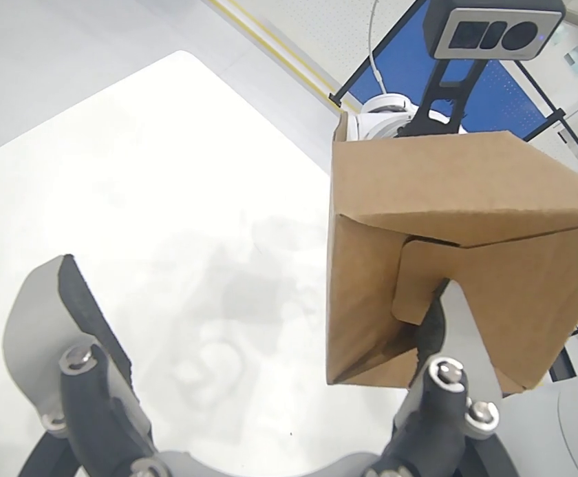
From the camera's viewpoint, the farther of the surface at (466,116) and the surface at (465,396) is the surface at (466,116).
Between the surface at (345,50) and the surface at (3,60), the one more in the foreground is the surface at (3,60).
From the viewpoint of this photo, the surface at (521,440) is 450mm away.
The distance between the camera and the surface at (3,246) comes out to 260mm.
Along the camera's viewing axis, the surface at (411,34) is 2640mm out.
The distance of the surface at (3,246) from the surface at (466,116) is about 3286mm.
